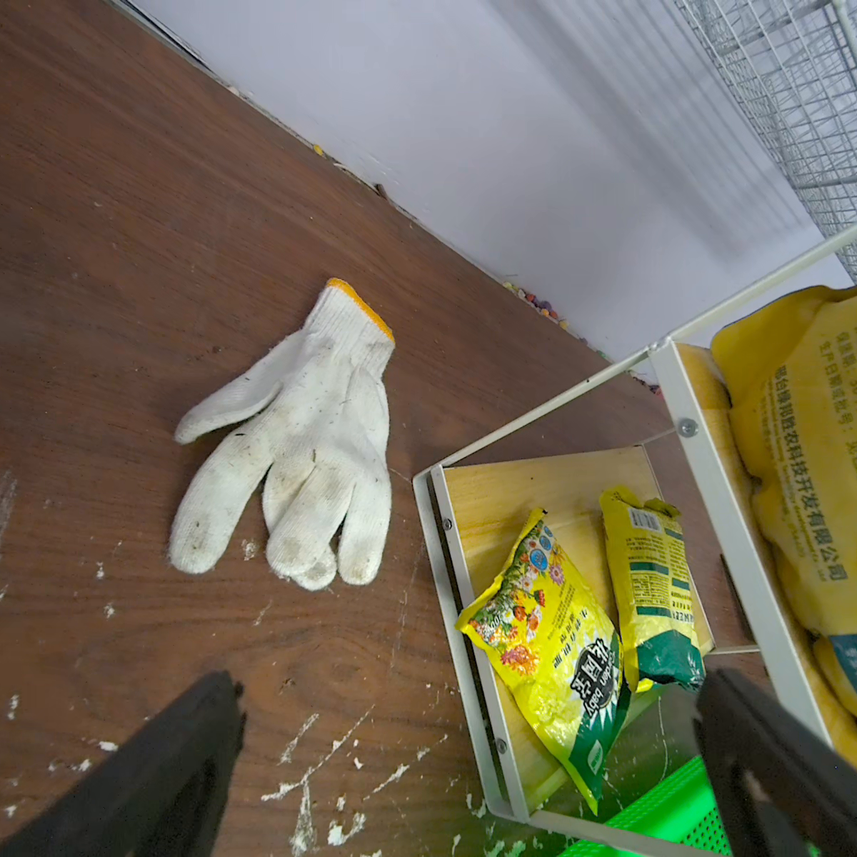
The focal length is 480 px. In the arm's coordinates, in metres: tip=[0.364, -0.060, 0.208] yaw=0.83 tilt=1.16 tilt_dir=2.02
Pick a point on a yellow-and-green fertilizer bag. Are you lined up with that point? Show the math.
Yellow-and-green fertilizer bag: pixel (539, 623)
Where the gripper would land, going straight down: (194, 721)
Error right in the picture ≈ 0.167 m
Error up in the picture ≈ 0.050 m
Picture right, in the arm's axes = (cos(yaw), sin(yaw)) = (cos(0.83), sin(0.83)) = (0.675, 0.738)
Picture up, in the arm's axes = (-sin(yaw), cos(yaw)) = (-0.738, 0.675)
Move = error right · picture right + error up · picture up = 0.167 · (0.675, 0.738) + 0.050 · (-0.738, 0.675) = (0.076, 0.157) m
Goal = tip + move = (0.364, -0.060) + (0.076, 0.157) = (0.440, 0.097) m
Length of the move = √(0.076² + 0.157²) = 0.174 m
Lined up (within 0.02 m)? 0.174 ≥ 0.02, so no
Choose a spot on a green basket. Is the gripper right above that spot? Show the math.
Green basket: pixel (673, 813)
Where the gripper would land, going straight down: (194, 721)
Error right in the picture ≈ 0.254 m
Error up in the picture ≈ -0.042 m
Picture right, in the arm's axes = (cos(yaw), sin(yaw)) = (cos(0.83), sin(0.83)) = (0.675, 0.738)
Picture up, in the arm's axes = (-sin(yaw), cos(yaw)) = (-0.738, 0.675)
Move = error right · picture right + error up · picture up = 0.254 · (0.675, 0.738) + (-0.042) · (-0.738, 0.675) = (0.202, 0.159) m
Goal = tip + move = (0.364, -0.060) + (0.202, 0.159) = (0.566, 0.099) m
Length of the move = √(0.202² + 0.159²) = 0.257 m
Lined up (within 0.02 m)? 0.257 ≥ 0.02, so no
